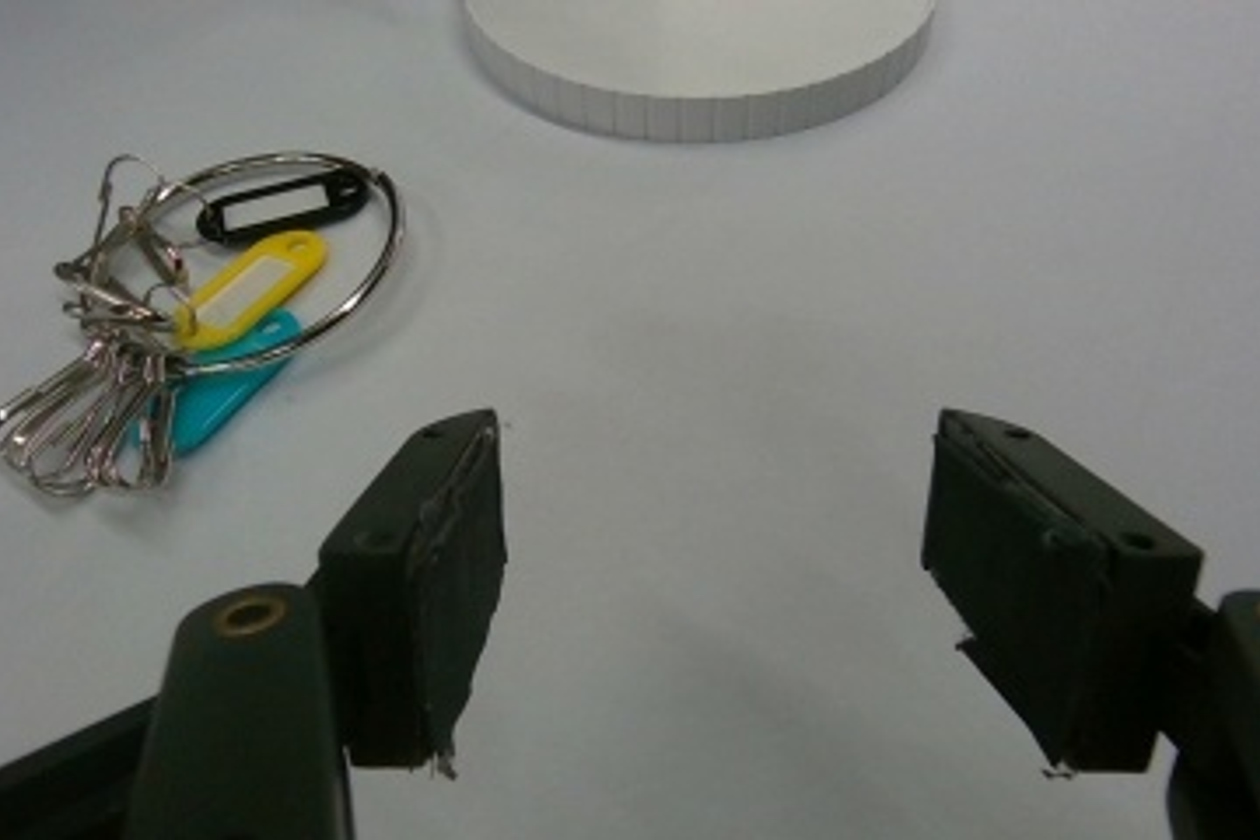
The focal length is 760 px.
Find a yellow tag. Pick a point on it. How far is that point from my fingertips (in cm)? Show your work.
Where the fingertips would meet: at (709, 463), depth: about 11.2 cm
Yellow tag: at (271, 271), depth: about 20.4 cm
Forward = object depth - fingertip depth = 20.4 - 11.2 = 9.2 cm
Right of the fingertips: about -11.1 cm
Down from the fingertips: about -4.6 cm
Straight-line distance = sqrt(forward^2 + right^2 + down^2) = sqrt(9.2^2 + (-11.1)^2 + (-4.6)^2) = 15.1 cm
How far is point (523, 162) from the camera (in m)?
0.233
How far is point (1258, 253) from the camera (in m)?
0.207
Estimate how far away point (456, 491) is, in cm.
8.1
